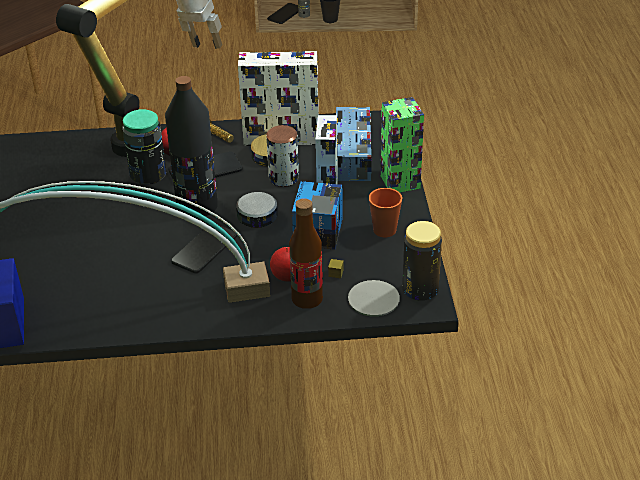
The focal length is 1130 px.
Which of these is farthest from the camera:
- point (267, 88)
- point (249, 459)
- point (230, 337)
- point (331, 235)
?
point (249, 459)

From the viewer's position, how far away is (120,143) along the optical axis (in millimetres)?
2532

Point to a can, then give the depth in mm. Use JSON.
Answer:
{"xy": [257, 209], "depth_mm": 2338}

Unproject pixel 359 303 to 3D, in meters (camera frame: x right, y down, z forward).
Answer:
(0.075, 0.121, 2.159)

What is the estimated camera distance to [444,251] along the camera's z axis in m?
3.207

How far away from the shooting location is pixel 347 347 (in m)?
2.919

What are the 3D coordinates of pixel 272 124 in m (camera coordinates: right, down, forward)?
(-0.107, -0.260, 2.539)

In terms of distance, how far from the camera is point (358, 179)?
8.080 ft

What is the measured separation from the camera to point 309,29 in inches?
164.56

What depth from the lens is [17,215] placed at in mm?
2395

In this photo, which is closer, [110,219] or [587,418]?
[110,219]

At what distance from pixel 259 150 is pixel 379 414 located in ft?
2.370

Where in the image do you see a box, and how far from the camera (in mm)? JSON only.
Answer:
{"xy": [353, 143], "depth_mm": 2462}

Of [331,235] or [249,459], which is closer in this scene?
[331,235]

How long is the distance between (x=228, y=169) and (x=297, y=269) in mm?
476

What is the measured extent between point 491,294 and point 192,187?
1.069 metres

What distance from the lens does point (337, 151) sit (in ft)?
8.005

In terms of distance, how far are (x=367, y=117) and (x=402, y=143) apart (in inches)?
8.43

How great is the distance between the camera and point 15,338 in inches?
81.87
